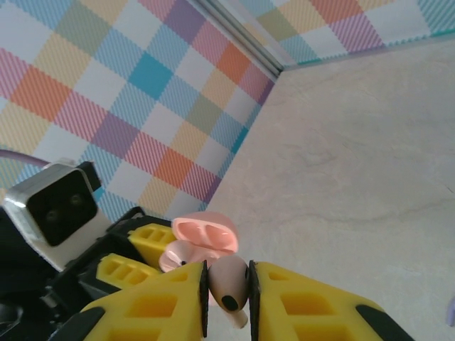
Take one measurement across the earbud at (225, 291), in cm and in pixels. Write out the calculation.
True size ~ 1.1 cm
Edges: (210, 291), (247, 291)
Size in pixels = 247 - 210 = 37 px
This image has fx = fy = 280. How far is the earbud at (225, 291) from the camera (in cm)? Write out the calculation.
Distance = focal length * true size / size in pixels = 280 * 1.1 / 37 = 8.3 cm
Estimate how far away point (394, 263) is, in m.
0.36
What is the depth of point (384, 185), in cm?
42.3
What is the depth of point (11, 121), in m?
0.59
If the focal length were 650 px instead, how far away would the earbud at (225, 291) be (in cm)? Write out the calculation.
Distance = focal length * true size / size in pixels = 650 * 1.1 / 37 = 19.3 cm
